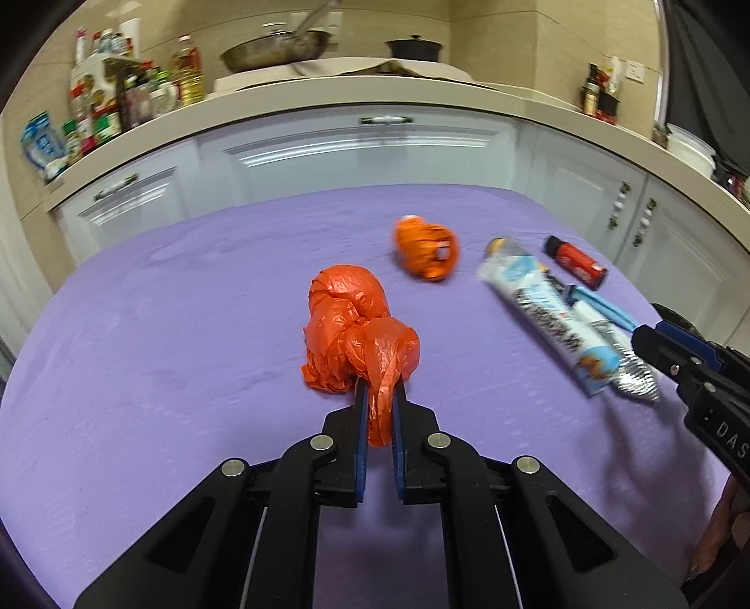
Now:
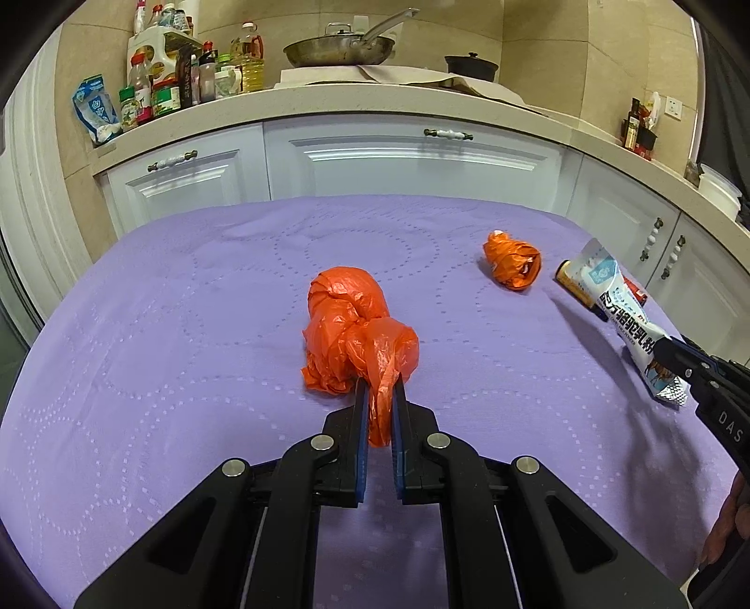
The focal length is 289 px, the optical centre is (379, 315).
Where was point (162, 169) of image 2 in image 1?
[108, 197]
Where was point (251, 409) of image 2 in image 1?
[149, 434]
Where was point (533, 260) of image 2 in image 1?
[449, 244]
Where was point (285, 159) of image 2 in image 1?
[221, 170]
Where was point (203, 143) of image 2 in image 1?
[145, 164]
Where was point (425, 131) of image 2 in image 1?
[361, 120]
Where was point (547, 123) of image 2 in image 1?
[496, 97]
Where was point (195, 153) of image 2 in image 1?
[136, 177]
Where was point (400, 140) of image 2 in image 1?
[335, 133]
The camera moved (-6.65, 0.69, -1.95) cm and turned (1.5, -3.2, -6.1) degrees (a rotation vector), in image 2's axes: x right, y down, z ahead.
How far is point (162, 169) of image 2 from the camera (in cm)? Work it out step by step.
Same point in image 1: (108, 197)
Lens distortion: too large to triangulate
Depth by eye ≈ 41.7 cm
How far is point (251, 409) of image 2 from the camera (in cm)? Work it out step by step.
Same point in image 1: (149, 434)
Lens distortion: too large to triangulate
Depth by eye ≈ 14.7 cm
